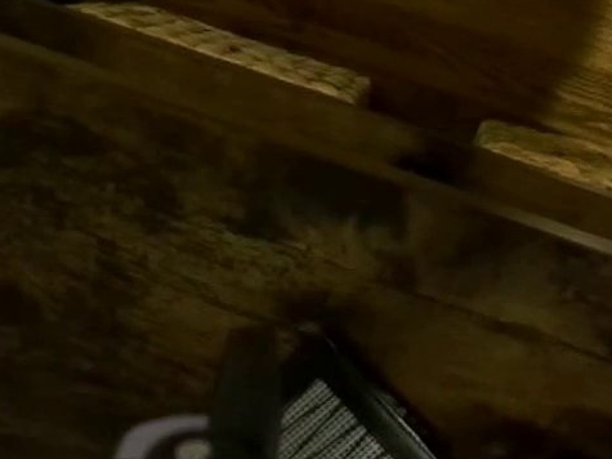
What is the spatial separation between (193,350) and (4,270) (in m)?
0.11

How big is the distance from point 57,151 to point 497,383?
0.25 metres

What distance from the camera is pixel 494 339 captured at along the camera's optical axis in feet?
1.51

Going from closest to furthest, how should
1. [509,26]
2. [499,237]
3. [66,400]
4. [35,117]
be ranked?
[499,237]
[35,117]
[66,400]
[509,26]

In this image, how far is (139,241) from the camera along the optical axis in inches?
19.02

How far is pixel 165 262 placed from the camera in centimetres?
48.3

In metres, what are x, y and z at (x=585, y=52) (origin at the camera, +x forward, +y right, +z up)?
(1.161, 0.345, 0.218)

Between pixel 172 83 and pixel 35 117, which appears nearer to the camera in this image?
pixel 35 117

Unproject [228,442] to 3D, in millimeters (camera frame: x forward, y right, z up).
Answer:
(118, -10, -27)

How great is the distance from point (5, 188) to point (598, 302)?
300mm

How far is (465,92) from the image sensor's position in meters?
1.20

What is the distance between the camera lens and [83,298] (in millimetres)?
497

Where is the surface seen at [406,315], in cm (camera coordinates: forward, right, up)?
(46.6, 5.0, -4.3)

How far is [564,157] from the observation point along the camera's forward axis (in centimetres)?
93.6

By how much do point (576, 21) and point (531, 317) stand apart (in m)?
0.79

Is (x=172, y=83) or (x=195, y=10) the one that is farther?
(x=195, y=10)

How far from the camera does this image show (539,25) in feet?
3.82

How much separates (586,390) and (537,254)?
0.07m

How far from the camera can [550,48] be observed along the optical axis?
116.7 centimetres

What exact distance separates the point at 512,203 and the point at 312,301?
14.34 inches

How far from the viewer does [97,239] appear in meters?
0.49

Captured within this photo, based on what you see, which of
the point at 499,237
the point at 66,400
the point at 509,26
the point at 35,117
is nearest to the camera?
the point at 499,237

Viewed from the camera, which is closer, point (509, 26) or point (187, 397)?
point (187, 397)
